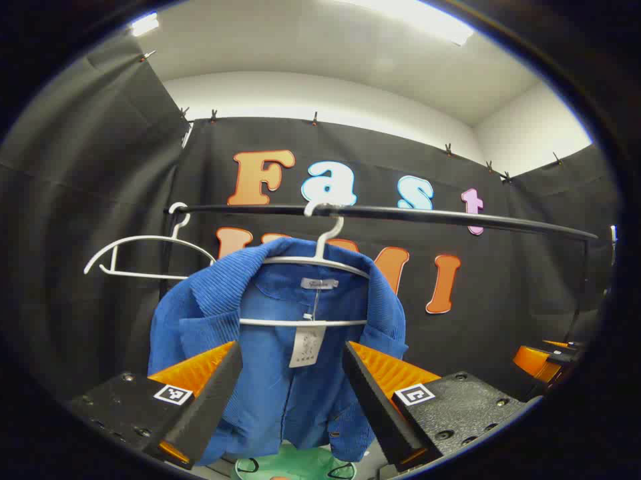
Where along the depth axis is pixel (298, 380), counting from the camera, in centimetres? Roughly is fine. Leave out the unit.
28
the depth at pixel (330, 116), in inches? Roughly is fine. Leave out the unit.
40
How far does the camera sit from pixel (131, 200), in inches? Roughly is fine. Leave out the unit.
23
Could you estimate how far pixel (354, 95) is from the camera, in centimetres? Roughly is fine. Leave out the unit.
107
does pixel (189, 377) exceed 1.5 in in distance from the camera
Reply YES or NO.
YES
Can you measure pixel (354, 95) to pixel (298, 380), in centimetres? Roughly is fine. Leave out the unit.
158
